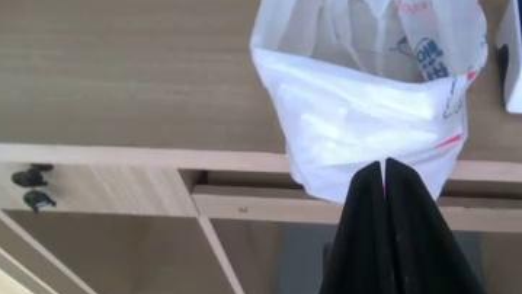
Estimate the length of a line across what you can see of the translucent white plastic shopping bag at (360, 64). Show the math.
Actual size ≈ 18.2 cm
Endpoints: (256, 64), (483, 64)
Size in the image = 483 - 256 = 227 px
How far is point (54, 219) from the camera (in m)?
0.758
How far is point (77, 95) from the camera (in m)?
0.499
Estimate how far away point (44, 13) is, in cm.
57.9
